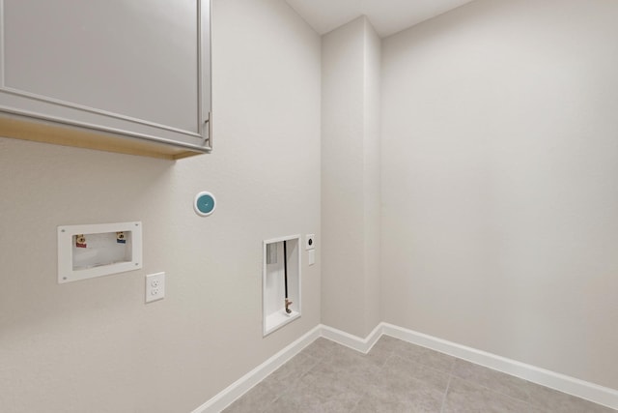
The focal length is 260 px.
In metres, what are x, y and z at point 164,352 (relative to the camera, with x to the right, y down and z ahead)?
(-0.72, 0.73, 1.28)

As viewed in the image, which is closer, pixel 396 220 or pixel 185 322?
pixel 185 322

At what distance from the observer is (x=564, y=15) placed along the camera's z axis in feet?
5.54

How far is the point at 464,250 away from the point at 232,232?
1778 millimetres

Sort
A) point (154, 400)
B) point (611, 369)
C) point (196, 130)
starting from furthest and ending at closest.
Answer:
point (611, 369) > point (154, 400) > point (196, 130)

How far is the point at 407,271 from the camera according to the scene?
229cm

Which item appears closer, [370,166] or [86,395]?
[86,395]

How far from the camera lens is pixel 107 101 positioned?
79 cm

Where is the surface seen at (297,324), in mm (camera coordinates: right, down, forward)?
(-91, 970, 2113)

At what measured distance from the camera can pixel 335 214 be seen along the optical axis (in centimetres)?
229

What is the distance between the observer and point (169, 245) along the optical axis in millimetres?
1291

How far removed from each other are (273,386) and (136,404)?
820 millimetres

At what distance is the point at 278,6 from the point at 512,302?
2.77 meters

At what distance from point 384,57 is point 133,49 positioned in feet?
7.23

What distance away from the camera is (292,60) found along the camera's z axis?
2.04 meters

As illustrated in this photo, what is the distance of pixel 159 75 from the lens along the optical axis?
91cm

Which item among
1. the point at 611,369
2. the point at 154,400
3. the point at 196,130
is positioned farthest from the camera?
the point at 611,369

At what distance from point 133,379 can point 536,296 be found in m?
2.46

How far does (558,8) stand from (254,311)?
2866 mm

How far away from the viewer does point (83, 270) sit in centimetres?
103

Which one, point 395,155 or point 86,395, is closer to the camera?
point 86,395

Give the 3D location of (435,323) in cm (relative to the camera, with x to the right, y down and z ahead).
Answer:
(107, 99, 217)

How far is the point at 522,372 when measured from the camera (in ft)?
5.93
